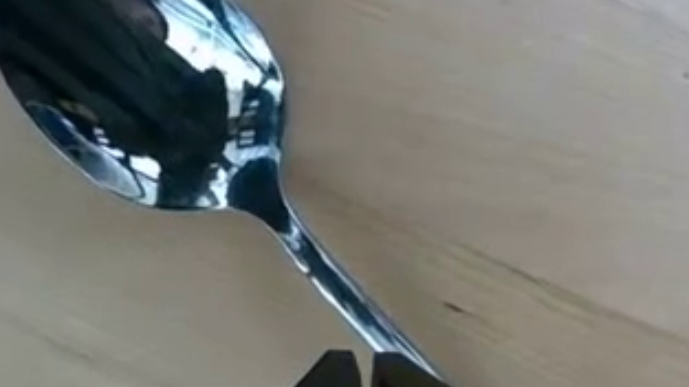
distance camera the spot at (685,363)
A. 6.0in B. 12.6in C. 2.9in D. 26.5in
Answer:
A
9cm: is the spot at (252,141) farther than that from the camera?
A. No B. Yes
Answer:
B
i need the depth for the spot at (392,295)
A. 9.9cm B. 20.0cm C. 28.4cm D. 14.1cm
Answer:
D
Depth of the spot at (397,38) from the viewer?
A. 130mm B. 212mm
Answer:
A
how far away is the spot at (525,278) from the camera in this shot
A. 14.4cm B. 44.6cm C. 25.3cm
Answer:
A
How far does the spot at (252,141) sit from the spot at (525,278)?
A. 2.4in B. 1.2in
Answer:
A
